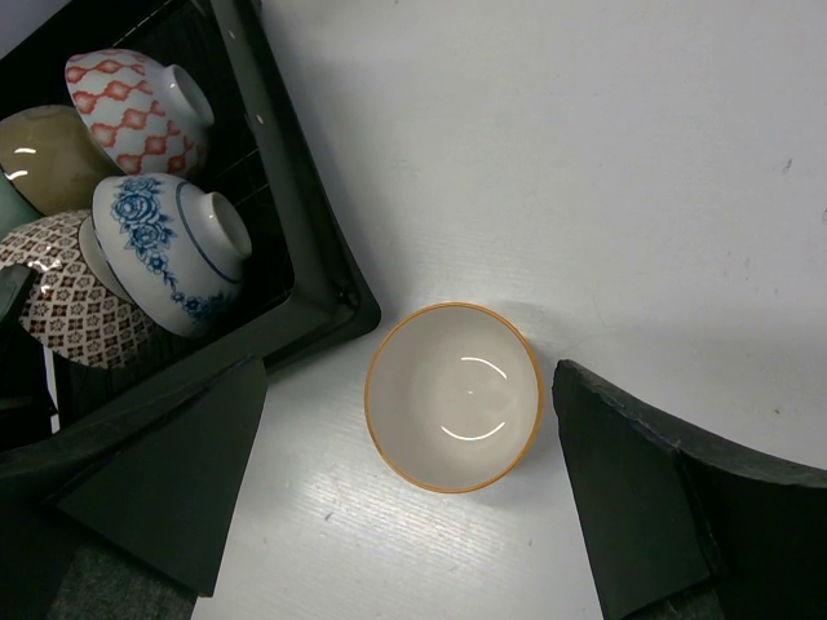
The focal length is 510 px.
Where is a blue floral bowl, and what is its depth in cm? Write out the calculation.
Position in the image: (176, 246)
Edges: (124, 287), (214, 192)
Size in pixels = sqrt((214 - 124)^2 + (287 - 192)^2) = 131 px
True size ≈ 8.1 cm
Distance from the camera = focal length * true size / size in pixels = 510 * 8.1 / 131 = 31.5 cm
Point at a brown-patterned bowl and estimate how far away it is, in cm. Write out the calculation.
Position in the image: (75, 317)
Edges: (28, 224), (113, 367)
Size in pixels = sqrt((113 - 28)^2 + (367 - 224)^2) = 166 px
True size ≈ 10.3 cm
Distance from the camera = focal length * true size / size in pixels = 510 * 10.3 / 166 = 31.6 cm
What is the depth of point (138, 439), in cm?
8.6
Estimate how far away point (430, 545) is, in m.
0.338
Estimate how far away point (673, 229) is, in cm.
32.8
